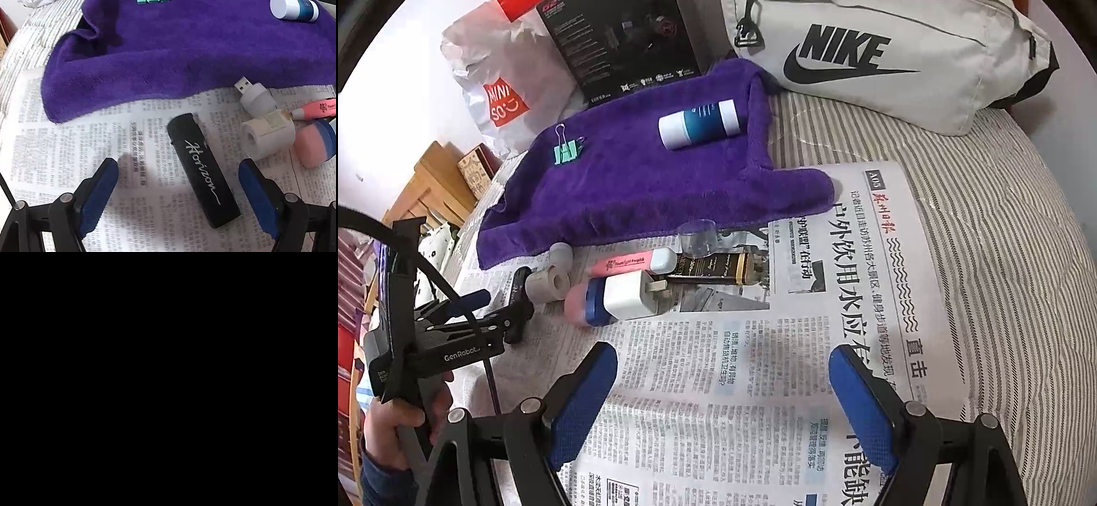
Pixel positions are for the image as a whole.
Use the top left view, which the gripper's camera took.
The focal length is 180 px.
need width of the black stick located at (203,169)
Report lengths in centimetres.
2.1 cm

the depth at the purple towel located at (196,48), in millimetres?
120 mm

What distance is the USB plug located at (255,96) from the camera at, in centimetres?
12.4 cm

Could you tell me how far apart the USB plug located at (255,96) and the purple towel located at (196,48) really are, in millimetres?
55 mm

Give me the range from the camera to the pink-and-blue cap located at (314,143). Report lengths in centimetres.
11.0 cm

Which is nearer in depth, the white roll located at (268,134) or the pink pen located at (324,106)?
the white roll

